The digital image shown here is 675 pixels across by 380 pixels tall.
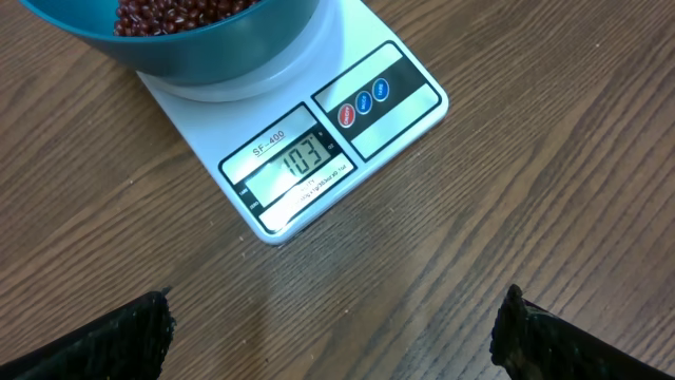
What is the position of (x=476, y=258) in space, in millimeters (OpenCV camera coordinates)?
(85, 42, 212)

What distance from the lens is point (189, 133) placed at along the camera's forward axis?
8.49 inches

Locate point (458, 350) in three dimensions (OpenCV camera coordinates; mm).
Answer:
(70, 94, 199)

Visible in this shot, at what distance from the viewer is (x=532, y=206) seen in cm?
21.9

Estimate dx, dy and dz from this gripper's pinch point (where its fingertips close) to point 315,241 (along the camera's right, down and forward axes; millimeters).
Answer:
(-14, -2, 122)

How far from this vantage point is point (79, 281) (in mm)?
215

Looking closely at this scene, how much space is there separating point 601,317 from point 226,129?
10.02 inches

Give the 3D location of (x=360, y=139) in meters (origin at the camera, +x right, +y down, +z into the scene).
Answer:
(0.013, -0.032, 0.216)

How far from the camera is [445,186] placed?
224mm

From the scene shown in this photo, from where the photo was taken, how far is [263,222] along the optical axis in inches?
8.07

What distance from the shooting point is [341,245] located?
216mm

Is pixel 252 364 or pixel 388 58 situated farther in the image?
pixel 388 58

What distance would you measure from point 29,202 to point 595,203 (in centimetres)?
37.5

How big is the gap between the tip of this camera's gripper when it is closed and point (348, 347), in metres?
0.121

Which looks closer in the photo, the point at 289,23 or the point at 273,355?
the point at 289,23

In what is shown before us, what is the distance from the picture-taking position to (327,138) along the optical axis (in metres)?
0.215

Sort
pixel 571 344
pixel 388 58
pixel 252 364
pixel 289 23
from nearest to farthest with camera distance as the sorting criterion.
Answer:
1. pixel 571 344
2. pixel 289 23
3. pixel 252 364
4. pixel 388 58

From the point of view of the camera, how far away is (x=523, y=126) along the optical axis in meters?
0.233

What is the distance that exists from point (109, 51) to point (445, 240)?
20.4cm

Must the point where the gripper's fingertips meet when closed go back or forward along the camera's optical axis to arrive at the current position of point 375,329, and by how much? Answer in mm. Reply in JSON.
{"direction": "forward", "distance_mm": 108}

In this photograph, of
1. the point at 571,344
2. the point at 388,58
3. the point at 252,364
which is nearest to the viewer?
the point at 571,344

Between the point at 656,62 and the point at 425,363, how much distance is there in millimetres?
265

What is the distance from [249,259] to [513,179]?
178 millimetres

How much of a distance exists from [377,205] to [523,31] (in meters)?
0.173

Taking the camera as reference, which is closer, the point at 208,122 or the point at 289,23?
the point at 289,23

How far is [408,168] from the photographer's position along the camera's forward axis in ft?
0.748

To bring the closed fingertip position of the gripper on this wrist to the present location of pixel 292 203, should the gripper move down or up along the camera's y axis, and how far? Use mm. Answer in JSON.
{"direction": "up", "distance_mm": 26}
